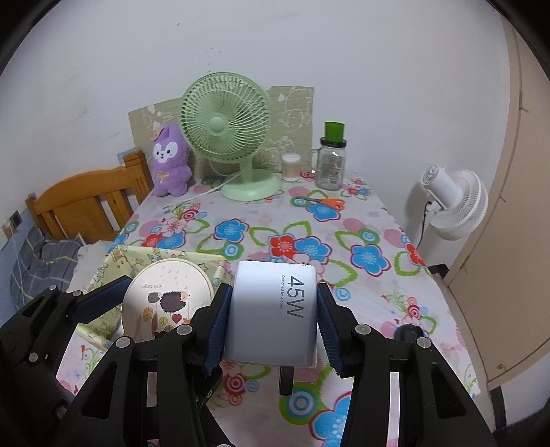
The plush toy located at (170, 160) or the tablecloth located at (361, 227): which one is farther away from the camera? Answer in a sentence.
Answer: That would be the plush toy.
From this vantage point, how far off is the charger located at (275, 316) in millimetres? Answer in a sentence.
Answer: That's 98 millimeters.
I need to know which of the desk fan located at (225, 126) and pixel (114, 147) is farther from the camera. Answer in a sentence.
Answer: Pixel (114, 147) is the more distant one.
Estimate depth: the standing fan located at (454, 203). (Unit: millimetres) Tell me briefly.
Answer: Close to 536 millimeters.
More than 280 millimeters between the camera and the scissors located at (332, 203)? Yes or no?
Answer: yes
